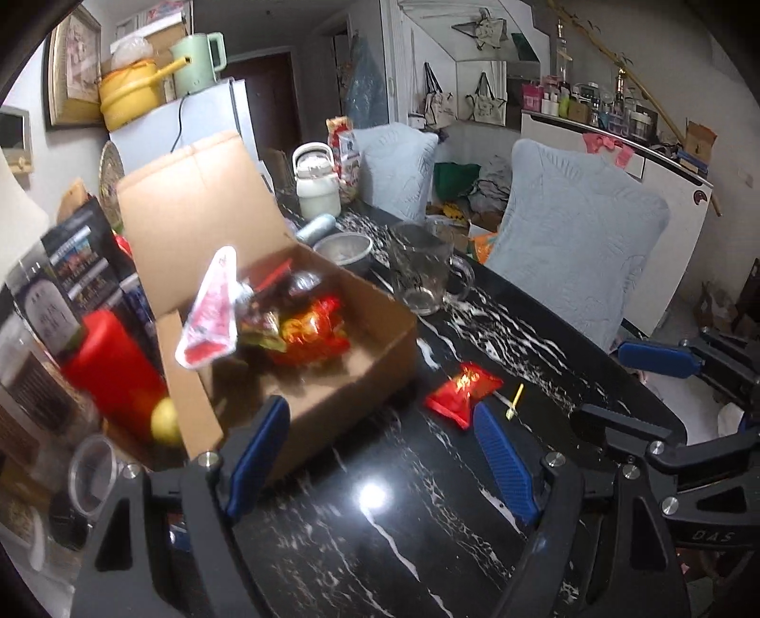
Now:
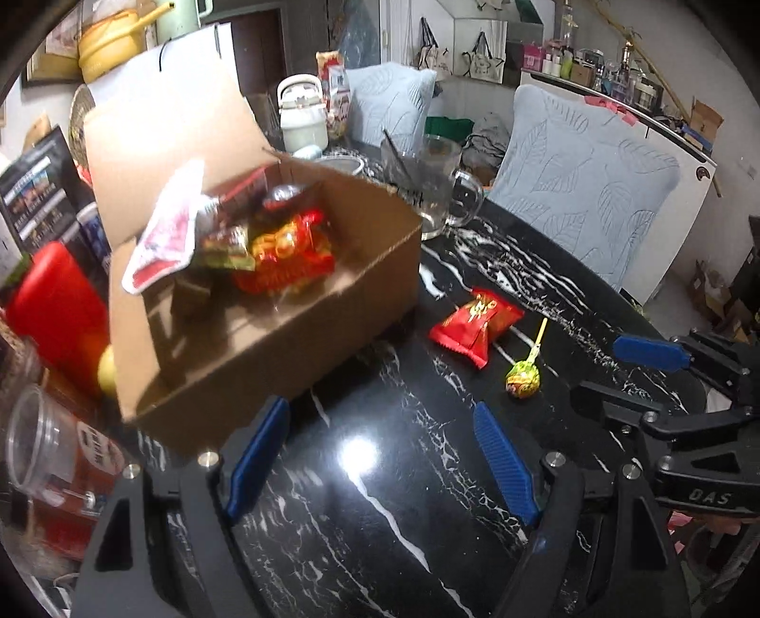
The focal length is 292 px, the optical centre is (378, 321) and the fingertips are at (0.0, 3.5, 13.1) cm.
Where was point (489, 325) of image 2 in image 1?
[471, 394]
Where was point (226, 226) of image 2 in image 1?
[260, 312]
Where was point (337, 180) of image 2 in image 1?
[349, 276]
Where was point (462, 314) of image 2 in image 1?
[451, 386]
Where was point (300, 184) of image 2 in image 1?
[319, 271]
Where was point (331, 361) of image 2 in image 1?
[348, 423]
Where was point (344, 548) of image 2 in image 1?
[355, 562]
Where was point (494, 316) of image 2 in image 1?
[476, 387]
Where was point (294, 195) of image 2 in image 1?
[315, 285]
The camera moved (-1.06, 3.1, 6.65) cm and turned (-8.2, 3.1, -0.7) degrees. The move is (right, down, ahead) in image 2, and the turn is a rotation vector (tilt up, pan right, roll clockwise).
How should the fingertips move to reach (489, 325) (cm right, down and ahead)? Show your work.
Same point in image 1: (471, 394)
Lens distortion: small
Without the rotation = (471, 394) rotated by (8.2, -3.1, 0.7) degrees = (451, 351)
Shift in x = 451 - 489 = -38 px
Pixels from centre = 451 - 378 = 73 px
Depth = (focal length · move right - pixels from centre · move ahead) / shift = (292 · (-1.06) - 73 · 6.65) / (-38) = (-309.52 - 485.45) / (-38) = -794.97 / (-38) = 20.9 cm
Right of the camera ≈ 8.3 cm
Down from the camera ≈ 0.3 cm
From the fingertips = (right, down, depth) - fingertips = (8.3, 0.3, 20.9) - (0.0, 3.5, 13.1) = (8.3, -3.2, 7.8) cm
Between the fingers? no
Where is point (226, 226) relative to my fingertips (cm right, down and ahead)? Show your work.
Same point in image 1: (260, 312)
Lens distortion: too large to triangulate
Depth by eye ≈ 22.9 cm
Right of the camera ≈ -13.8 cm
Down from the camera ≈ -8.5 cm
From the fingertips = (right, down, depth) - fingertips = (-13.8, -8.5, 22.9) - (0.0, 3.5, 13.1) = (-13.8, -12.0, 9.8) cm
Between the fingers? no
